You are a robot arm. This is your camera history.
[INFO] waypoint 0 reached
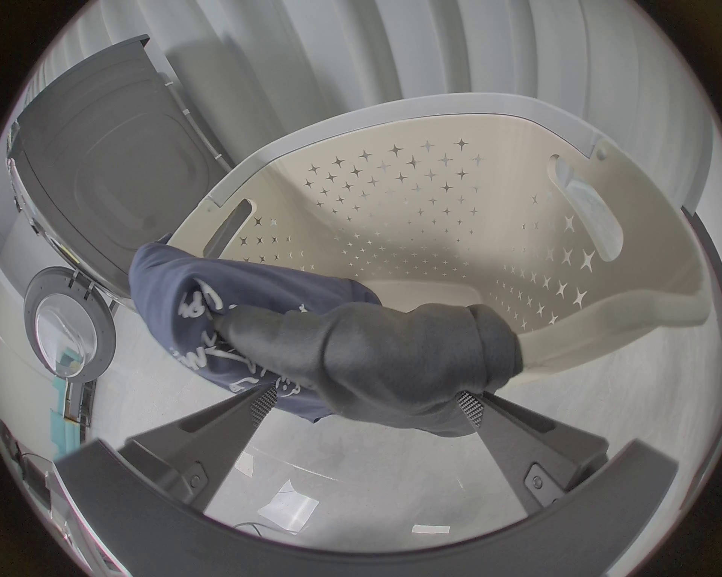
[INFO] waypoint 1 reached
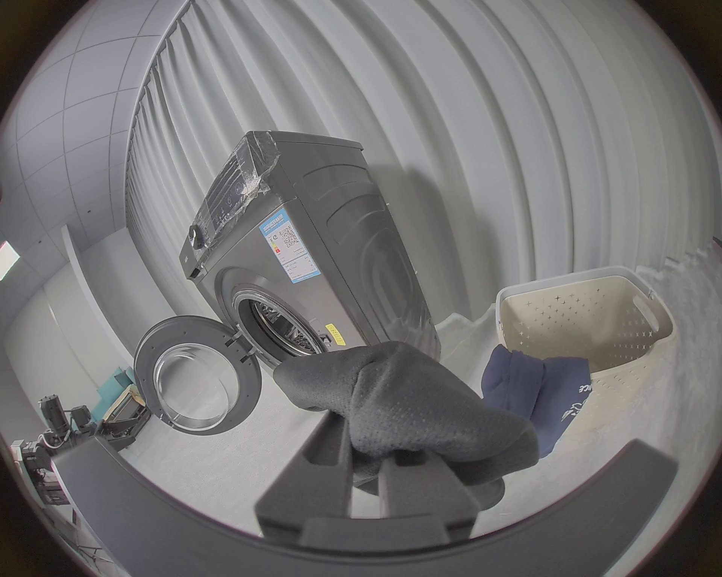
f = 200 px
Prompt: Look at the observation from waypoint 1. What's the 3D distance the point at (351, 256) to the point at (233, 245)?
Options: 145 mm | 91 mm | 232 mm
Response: 232 mm

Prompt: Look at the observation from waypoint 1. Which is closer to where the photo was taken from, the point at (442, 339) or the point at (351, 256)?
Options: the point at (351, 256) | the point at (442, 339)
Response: the point at (351, 256)

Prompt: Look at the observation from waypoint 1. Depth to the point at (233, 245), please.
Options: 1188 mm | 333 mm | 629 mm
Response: 333 mm

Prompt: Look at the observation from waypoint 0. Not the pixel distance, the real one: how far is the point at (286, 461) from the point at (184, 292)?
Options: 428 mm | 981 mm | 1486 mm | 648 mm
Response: 428 mm

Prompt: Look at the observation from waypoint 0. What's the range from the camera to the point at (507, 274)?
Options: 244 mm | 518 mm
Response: 244 mm

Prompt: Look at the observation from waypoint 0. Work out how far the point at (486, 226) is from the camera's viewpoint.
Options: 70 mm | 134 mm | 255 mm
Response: 255 mm

